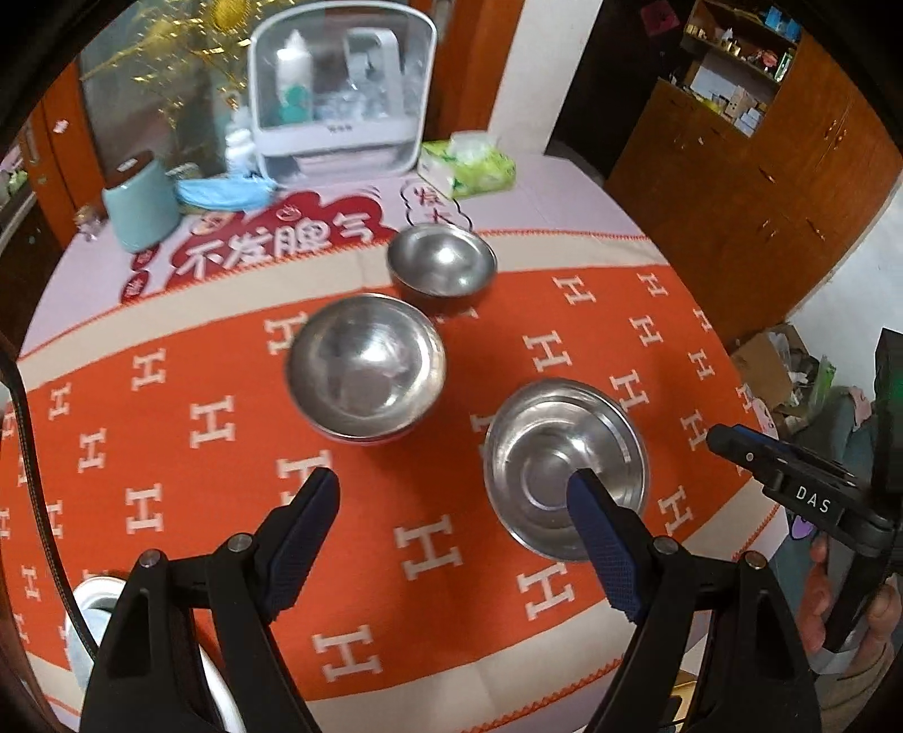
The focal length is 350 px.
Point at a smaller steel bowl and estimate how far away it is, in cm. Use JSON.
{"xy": [365, 367], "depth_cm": 27.9}
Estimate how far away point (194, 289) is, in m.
0.324
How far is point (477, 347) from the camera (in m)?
0.350
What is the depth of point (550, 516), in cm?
27.7
